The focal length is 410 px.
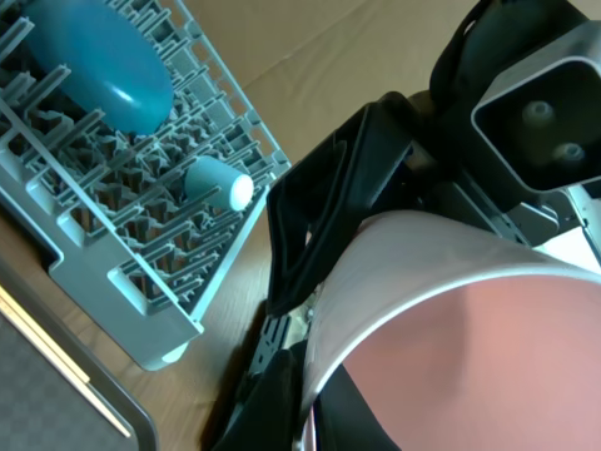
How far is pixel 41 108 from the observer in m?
0.451

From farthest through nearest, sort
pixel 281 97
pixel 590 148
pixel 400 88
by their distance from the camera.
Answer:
pixel 281 97 → pixel 400 88 → pixel 590 148

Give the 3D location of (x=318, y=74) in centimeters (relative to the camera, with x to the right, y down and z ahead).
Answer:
(3.9, -32.4, 87.2)

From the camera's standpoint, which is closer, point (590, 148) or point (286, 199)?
point (590, 148)

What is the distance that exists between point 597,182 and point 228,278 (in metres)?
0.597

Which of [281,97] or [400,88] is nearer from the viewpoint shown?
[400,88]

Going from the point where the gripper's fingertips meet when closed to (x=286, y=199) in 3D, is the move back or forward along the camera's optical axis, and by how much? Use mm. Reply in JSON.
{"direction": "forward", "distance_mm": 70}

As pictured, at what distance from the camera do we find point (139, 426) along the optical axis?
42.7 centimetres

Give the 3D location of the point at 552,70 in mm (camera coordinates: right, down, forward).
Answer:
(77, -47, 122)

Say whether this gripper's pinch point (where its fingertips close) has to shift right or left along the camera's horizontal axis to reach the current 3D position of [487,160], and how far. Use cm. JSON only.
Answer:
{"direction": "right", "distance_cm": 7.6}

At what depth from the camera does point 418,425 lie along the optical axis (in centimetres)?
12.0

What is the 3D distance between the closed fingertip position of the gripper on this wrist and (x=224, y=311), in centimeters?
56.5

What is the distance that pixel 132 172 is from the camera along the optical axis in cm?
55.4

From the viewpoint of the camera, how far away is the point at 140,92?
19.88 inches

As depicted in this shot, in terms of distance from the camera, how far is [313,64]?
0.865m

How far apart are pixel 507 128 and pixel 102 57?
470 mm

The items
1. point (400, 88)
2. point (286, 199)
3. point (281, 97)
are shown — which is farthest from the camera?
point (281, 97)

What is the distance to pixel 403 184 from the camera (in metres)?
0.178

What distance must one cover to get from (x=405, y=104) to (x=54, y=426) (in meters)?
0.401

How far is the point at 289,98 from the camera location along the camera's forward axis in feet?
2.990

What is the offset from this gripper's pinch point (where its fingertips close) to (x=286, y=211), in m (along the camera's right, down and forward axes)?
(-0.006, -0.040, 0.069)

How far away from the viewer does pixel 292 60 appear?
0.870 metres

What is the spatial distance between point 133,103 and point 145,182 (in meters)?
0.120

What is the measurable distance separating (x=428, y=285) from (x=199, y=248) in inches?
21.09

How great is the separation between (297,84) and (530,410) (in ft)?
2.842

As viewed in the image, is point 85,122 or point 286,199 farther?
point 85,122

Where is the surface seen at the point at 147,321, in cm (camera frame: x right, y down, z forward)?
(-16.3, 10.2, 43.3)
